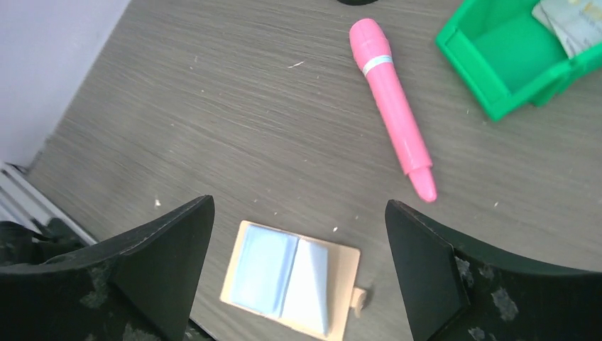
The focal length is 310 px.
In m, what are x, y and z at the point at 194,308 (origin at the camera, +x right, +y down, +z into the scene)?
(-0.141, 0.179, 0.399)

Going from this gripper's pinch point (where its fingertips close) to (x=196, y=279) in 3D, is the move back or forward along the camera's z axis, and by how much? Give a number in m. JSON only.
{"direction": "back", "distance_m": 0.018}

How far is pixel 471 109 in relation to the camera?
351 millimetres

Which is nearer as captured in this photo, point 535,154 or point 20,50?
point 535,154

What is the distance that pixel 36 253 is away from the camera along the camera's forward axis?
1.336ft

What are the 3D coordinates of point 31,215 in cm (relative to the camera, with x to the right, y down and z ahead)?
(-48.3, 7.8, 54.1)

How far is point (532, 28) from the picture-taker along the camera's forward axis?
34.8 centimetres

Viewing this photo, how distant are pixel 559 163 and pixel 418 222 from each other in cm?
29.8

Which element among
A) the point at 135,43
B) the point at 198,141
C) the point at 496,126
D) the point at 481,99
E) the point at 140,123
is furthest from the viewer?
the point at 135,43

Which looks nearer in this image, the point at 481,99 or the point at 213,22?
the point at 481,99

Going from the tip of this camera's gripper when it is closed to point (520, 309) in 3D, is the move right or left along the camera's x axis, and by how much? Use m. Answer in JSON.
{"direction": "right", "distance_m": 0.045}

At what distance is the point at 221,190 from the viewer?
43.1cm

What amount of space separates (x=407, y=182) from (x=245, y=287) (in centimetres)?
23.1

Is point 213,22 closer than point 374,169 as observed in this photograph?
No

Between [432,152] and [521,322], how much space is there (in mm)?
315

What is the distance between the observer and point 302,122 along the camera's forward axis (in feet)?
1.37

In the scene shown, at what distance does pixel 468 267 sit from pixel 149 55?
2.049 feet

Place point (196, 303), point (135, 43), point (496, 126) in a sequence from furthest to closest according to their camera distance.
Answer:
1. point (135, 43)
2. point (196, 303)
3. point (496, 126)

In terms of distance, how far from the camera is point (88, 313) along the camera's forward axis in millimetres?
65

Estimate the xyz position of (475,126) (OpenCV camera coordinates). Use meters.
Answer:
(0.195, -0.051, 0.344)

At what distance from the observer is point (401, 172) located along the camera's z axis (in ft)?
1.17

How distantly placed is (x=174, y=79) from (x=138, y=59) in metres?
0.11

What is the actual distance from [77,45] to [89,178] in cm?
29.4

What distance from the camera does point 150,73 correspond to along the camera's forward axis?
543 millimetres

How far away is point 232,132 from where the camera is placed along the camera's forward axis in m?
0.45

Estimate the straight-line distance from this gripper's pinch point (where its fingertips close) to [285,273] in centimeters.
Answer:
23.7

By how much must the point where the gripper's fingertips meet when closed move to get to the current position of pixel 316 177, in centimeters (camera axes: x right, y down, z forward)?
(2.1, -1.0, 24.1)
